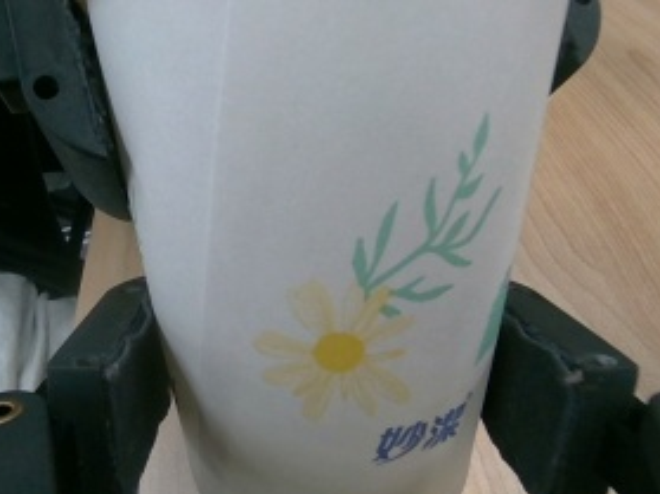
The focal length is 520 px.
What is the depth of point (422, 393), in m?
0.074
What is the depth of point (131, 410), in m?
0.075
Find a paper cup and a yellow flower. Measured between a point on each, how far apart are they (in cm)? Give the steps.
Paper cup: pixel (332, 119), depth ≈ 5.5 cm
Yellow flower: pixel (332, 362), depth ≈ 6.9 cm
Gap in the image plane ≈ 2.8 cm
Depth gap = 6.9 - 5.5 = 1.4 cm
Distance = √(gap in the image plane² + depth gap²) = √(2.8² + 1.4²) = 3.1 cm
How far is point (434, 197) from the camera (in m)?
0.060
